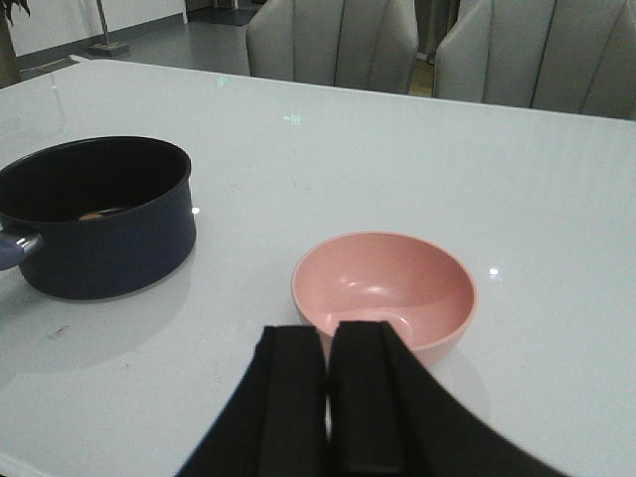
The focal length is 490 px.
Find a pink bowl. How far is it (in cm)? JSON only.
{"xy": [396, 278], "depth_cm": 41.3}
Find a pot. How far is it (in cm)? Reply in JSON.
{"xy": [97, 221], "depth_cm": 37.3}
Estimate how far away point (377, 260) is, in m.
0.412
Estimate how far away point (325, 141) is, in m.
0.717
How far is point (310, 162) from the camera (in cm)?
65.7
